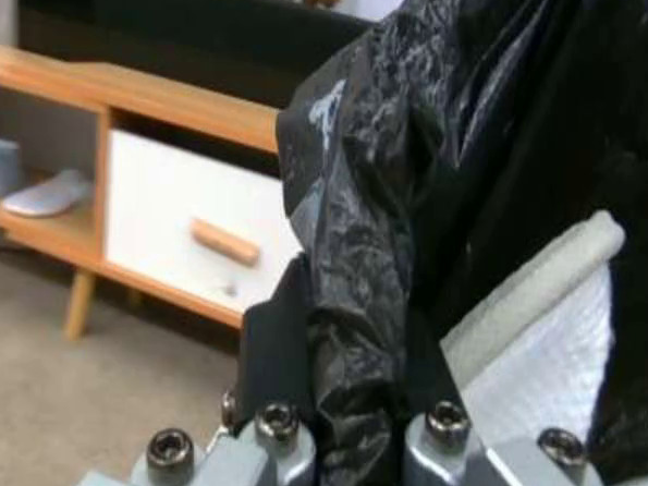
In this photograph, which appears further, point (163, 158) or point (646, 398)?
point (163, 158)

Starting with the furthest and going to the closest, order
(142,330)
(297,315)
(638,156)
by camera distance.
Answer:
1. (142,330)
2. (638,156)
3. (297,315)

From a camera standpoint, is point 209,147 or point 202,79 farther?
point 202,79

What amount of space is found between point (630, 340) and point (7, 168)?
114.6 cm

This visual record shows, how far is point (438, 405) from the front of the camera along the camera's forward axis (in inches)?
3.79

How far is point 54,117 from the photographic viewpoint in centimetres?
119.4

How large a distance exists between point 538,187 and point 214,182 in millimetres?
746

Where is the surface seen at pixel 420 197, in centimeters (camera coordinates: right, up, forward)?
(2.2, 0.8, 12.8)

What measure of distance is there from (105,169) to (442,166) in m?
0.882

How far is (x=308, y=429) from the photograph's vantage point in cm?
9.4

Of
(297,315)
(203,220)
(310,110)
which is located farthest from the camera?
(203,220)

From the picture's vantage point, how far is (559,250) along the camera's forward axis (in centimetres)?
15.3

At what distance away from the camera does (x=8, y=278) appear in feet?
3.793

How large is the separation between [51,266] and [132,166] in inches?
19.78

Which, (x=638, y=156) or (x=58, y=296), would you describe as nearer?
(x=638, y=156)

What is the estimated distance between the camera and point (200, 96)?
1062 millimetres

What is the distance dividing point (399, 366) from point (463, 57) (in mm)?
69

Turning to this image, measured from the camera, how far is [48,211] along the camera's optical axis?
3.288 feet

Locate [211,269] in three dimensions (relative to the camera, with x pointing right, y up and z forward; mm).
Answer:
(-193, -34, 894)

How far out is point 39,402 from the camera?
839 millimetres

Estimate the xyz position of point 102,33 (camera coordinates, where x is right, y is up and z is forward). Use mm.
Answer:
(-510, 362, 1207)

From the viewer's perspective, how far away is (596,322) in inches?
5.99

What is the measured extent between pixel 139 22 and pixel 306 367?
1.227m
